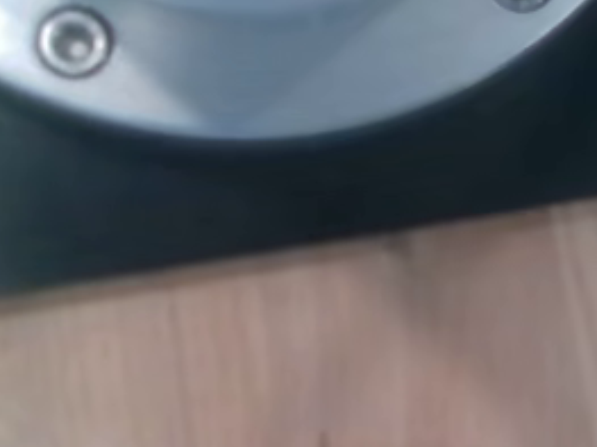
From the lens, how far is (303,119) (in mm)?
161

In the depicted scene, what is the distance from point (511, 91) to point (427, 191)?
0.02 meters

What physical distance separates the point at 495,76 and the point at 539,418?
0.153 feet

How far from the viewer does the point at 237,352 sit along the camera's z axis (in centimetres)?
18.0

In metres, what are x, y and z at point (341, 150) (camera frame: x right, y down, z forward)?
(0.005, -0.009, 0.163)

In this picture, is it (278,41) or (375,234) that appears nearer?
(278,41)

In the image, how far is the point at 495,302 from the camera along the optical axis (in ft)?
0.59

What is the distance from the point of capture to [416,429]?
179mm

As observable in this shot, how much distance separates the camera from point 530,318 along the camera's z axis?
0.18m

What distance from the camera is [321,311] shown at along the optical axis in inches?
7.10

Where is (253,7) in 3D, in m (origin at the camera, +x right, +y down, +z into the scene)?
(-0.004, -0.020, 0.132)

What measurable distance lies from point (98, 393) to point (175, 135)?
0.123ft

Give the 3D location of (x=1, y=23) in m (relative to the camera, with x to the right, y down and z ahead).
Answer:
(-0.033, -0.023, 0.164)

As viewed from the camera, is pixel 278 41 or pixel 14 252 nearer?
pixel 278 41

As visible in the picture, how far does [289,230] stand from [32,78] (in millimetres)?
34

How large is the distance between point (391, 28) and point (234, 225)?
1.57 inches

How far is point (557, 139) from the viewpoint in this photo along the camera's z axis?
167 millimetres

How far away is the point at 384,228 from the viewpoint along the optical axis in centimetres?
16.9

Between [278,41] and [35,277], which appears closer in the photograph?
[278,41]

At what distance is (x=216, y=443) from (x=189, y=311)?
0.056ft

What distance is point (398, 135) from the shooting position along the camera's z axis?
0.534 feet
